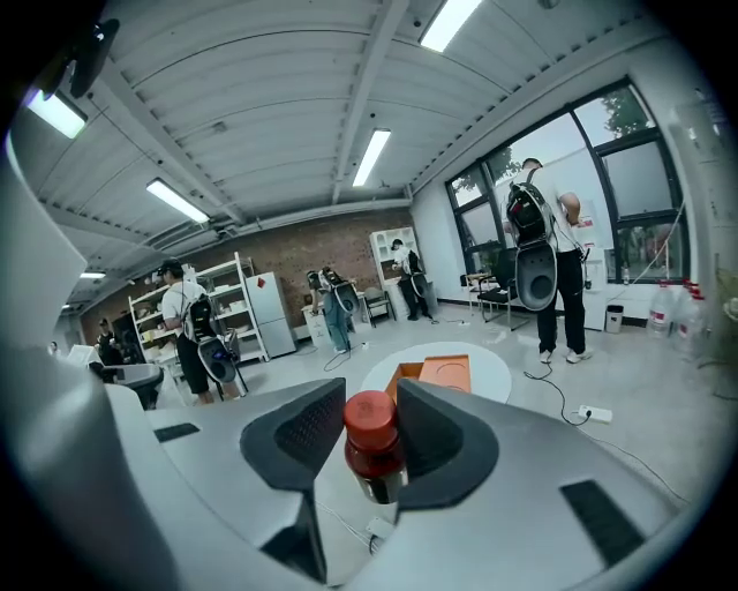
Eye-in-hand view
point <389, 345> depth from viewpoint (metres): 2.53
point <281, 248> depth from viewpoint (metres): 3.56
point <466, 148> depth from viewpoint (metres): 2.17
point <250, 381> depth from viewpoint (metres): 2.18
point <367, 253> depth from viewpoint (metres): 4.09
point <429, 346> depth from viewpoint (metres): 0.78
range to point <275, 318> (metres): 2.98
range point <281, 248> to point <429, 346> (metres): 3.80
